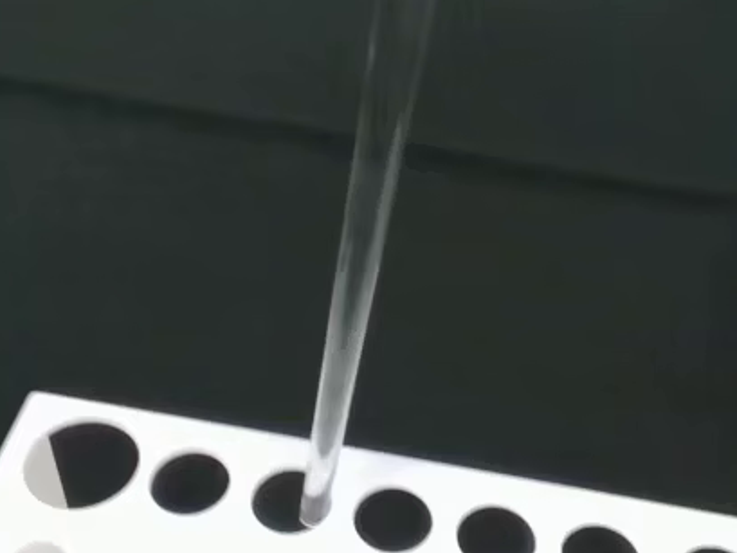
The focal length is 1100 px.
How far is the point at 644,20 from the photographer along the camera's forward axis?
0.635 metres

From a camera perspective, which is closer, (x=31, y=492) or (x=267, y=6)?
(x=31, y=492)

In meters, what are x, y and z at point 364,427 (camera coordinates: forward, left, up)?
(0.431, 0.001, -0.060)

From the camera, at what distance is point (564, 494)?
0.313 m

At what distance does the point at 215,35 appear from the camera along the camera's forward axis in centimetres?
60.5

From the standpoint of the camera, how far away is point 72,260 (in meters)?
0.485

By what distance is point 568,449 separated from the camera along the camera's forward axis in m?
0.429

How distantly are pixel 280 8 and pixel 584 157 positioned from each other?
198 millimetres

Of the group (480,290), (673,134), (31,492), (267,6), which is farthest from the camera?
(267,6)

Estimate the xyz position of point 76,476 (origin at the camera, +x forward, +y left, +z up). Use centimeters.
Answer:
(40.7, 10.7, -7.4)

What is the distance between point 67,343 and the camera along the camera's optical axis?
1.489ft

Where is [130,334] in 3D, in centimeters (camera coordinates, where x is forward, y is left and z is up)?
(45.9, 9.9, -2.4)

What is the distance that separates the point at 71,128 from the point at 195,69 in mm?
76

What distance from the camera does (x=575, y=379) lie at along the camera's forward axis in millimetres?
453

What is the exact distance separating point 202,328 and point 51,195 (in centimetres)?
10.9

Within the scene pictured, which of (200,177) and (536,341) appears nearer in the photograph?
(536,341)

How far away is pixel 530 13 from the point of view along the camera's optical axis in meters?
0.635

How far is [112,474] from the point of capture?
1.338ft

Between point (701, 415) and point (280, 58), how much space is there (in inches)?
11.54

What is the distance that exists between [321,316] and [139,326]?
7.6cm

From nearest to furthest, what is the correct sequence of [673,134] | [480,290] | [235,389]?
[235,389] < [480,290] < [673,134]

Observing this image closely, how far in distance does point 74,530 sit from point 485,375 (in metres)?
0.203
